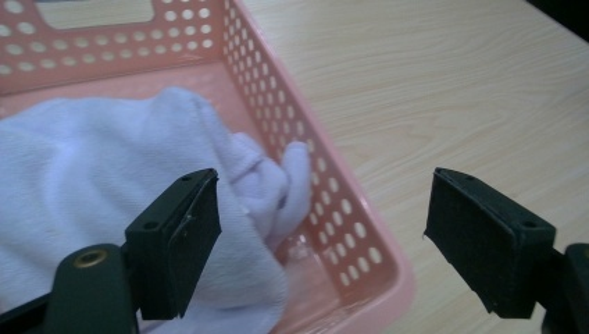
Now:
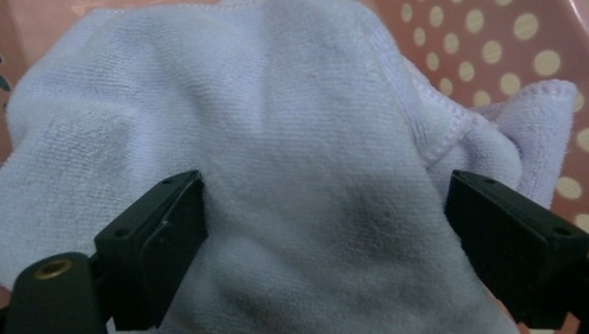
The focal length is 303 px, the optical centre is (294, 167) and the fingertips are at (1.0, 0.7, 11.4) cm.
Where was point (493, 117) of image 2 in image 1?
[280, 162]
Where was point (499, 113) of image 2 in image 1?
[281, 159]
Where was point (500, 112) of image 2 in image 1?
[282, 159]
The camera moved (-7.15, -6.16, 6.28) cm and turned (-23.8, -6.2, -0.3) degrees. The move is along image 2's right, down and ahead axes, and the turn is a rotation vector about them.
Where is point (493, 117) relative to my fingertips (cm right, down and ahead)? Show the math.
In image 1: (280, 162)
Lens distortion: small
Corrected for the turn = (280, 162) rotated by (23.8, 6.2, 0.3) degrees = (314, 27)
Shift in x = 314 - 493 = -179 px
Pixels from centre = 314 - 294 = 20 px
Depth = (focal length * move right - pixels from centre * move ahead) / shift = (303 * (-7.15) - 20 * 6.28) / (-179) = (-2166.45 - 125.6) / (-179) = -2292.05 / (-179) = 12.8 cm
Right of the camera = (x - centre x) * depth / focal length = (493 - 294) * 12.8 / 303 = 8.4 cm
Down from the camera = (y - centre y) * depth / focal length = (117 - 167) * 12.8 / 303 = -2.1 cm
Offset = (right, down, depth) - fingertips = (8.4, -2.1, 12.8) - (1.0, 0.7, 11.4) = (7.4, -2.8, 1.4) cm
If I closed now, would that point be between the fingertips? no
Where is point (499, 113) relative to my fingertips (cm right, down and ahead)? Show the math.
In image 1: (281, 159)
Lens distortion: small
Corrected for the turn = (281, 159) rotated by (23.8, 6.2, 0.3) degrees = (315, 23)
Shift in x = 315 - 499 = -184 px
Pixels from centre = 315 - 294 = 21 px
Depth = (focal length * move right - pixels from centre * move ahead) / shift = (303 * (-7.15) - 21 * 6.28) / (-184) = (-2166.45 - 131.88) / (-184) = -2298.33 / (-184) = 12.5 cm
Right of the camera = (x - centre x) * depth / focal length = (499 - 294) * 12.5 / 303 = 8.5 cm
Down from the camera = (y - centre y) * depth / focal length = (113 - 167) * 12.5 / 303 = -2.2 cm
Offset = (right, down, depth) - fingertips = (8.5, -2.2, 12.5) - (1.0, 0.7, 11.4) = (7.5, -2.9, 1.1) cm
If I closed now, would that point be between the fingertips? no
